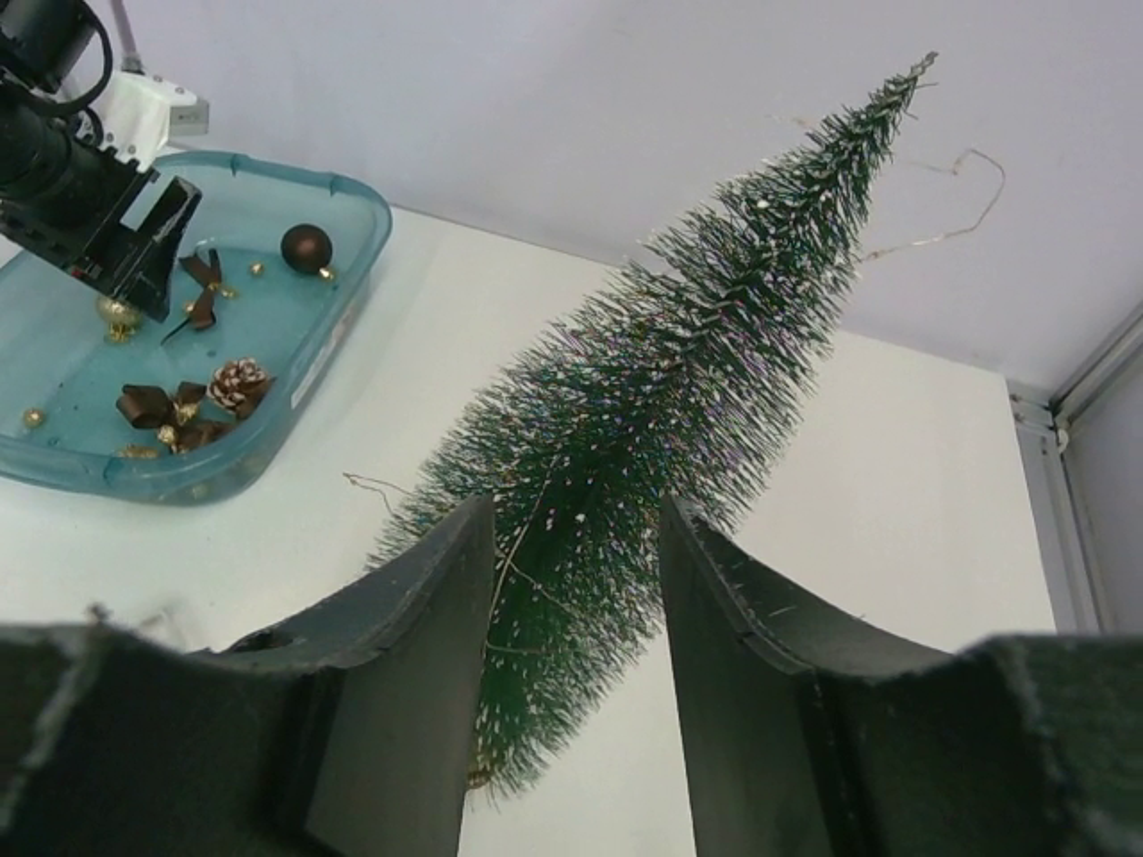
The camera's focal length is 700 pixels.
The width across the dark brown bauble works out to 1.8 inches.
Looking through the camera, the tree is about 7.9 inches away.
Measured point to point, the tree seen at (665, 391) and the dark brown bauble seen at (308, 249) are 21.7 inches apart.
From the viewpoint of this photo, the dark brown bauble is 25.6 inches away.
